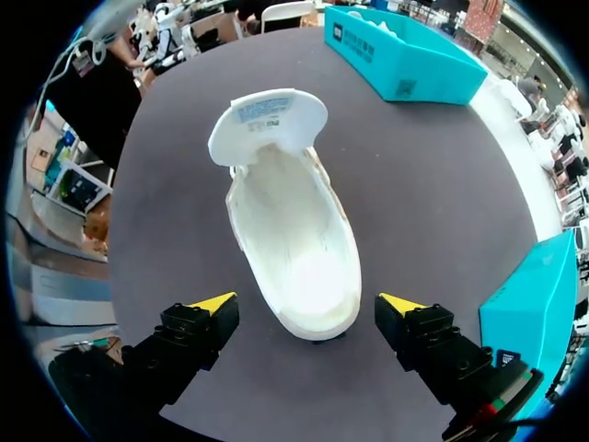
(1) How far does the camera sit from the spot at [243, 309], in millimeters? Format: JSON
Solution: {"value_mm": 216}
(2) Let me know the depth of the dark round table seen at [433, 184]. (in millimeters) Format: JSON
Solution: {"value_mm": 254}
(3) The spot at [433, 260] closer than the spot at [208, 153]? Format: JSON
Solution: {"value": true}
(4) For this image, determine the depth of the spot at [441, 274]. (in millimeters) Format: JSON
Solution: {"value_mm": 219}
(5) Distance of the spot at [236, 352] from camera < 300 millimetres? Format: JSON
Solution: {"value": true}
